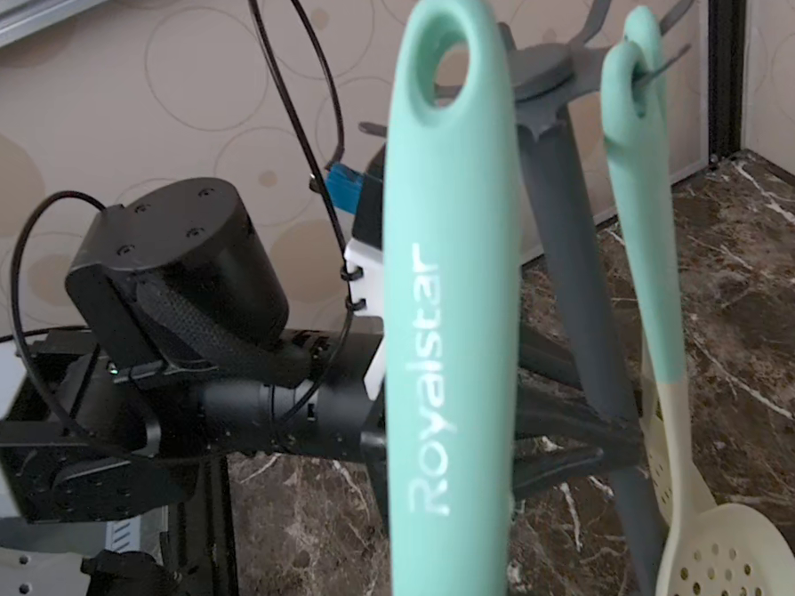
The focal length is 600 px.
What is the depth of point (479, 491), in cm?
8.0
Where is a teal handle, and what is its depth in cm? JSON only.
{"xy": [450, 178], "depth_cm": 7.5}
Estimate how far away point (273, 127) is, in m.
0.60
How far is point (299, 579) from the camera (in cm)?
53.4
